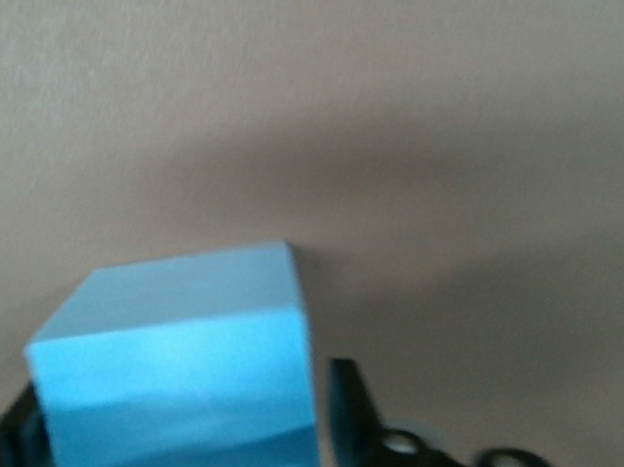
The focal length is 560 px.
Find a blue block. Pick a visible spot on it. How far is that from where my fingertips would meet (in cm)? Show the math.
Where the fingertips would meet: pixel (207, 380), depth ≈ 16.4 cm
Blue block: pixel (171, 369), depth ≈ 11.4 cm
Ahead = object depth - fingertip depth = 11.4 - 16.4 = -5.0 cm
Right of the fingertips ≈ -0.4 cm
Down from the fingertips ≈ -2.0 cm
Straight-line distance = √(ahead² + right² + down²) = √((-5.0)² + (-0.4)² + (-2.0)²) = 5.4 cm
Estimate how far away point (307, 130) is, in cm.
17.2
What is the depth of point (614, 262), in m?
0.18
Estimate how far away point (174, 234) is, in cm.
17.6
